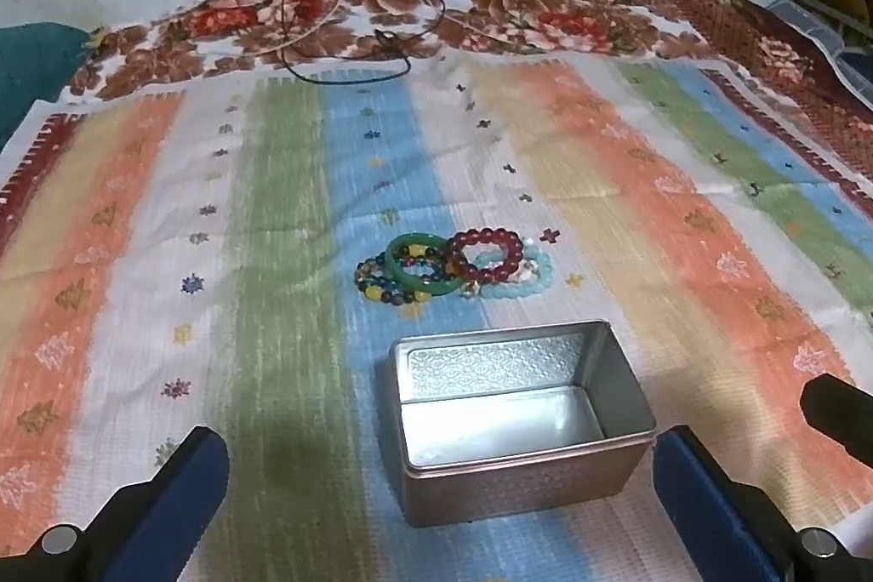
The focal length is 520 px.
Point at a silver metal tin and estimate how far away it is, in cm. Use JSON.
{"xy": [505, 419], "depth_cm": 34.5}
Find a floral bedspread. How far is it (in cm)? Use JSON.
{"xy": [737, 31], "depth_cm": 97.3}
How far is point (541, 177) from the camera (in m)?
0.561
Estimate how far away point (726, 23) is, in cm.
98.3
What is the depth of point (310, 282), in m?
0.437
